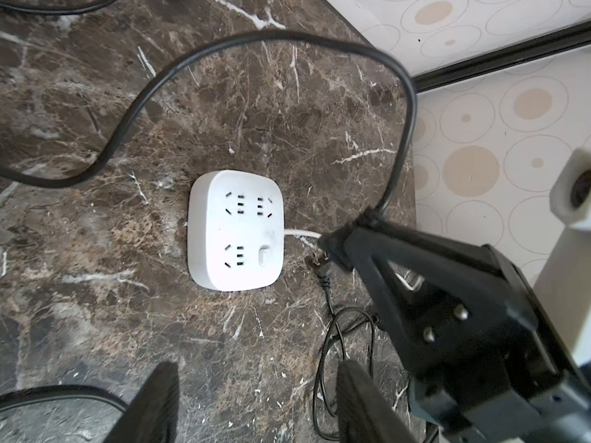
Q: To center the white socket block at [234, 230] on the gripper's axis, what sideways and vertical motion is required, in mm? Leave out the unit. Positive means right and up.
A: (-17, -59)
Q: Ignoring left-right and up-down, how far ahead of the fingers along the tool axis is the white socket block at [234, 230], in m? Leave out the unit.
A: 0.171
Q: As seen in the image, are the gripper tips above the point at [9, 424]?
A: yes
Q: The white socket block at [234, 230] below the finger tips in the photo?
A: no
